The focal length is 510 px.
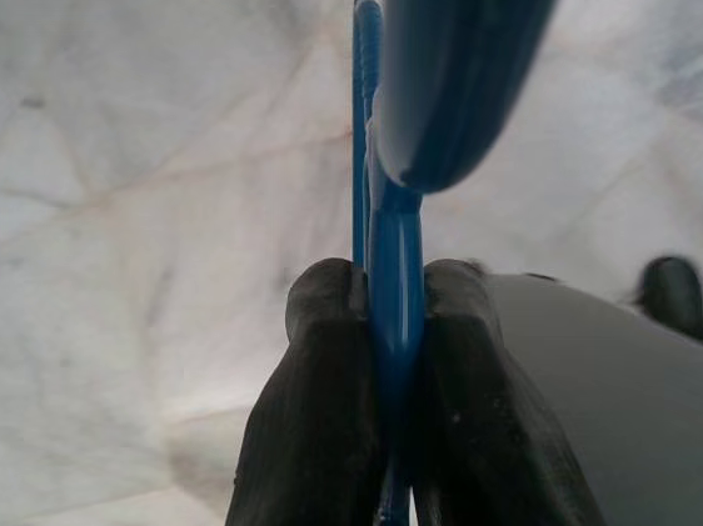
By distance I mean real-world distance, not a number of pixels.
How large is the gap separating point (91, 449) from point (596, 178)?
2.494 ft

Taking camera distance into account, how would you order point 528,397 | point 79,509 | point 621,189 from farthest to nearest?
point 79,509, point 621,189, point 528,397

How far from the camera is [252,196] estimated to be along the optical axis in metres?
0.646

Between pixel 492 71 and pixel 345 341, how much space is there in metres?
0.039

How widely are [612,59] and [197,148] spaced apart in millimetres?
507

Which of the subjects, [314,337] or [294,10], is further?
[294,10]

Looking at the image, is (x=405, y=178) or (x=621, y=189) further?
(x=621, y=189)

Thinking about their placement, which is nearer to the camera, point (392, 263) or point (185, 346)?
point (392, 263)

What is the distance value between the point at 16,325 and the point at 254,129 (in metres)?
0.444

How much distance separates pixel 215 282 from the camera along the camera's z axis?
0.665 metres

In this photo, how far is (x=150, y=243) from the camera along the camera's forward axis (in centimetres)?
67.1

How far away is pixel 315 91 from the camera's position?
24.73 inches

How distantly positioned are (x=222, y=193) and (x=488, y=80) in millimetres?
620

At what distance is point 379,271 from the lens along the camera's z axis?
7.5 cm

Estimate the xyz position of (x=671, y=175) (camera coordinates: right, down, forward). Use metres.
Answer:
(0.371, -0.102, 0.594)

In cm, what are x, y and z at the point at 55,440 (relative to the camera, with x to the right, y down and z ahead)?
(-42.7, 25.7, 73.0)

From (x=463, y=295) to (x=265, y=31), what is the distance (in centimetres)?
63.5

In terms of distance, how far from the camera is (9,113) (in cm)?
68.8

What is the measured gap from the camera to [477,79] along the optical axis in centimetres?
6.1

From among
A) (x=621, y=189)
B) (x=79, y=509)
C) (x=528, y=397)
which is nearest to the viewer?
(x=528, y=397)

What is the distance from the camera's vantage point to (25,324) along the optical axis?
0.715 m

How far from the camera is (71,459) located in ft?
2.392

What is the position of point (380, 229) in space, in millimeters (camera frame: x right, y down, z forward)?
(4, -5, 76)
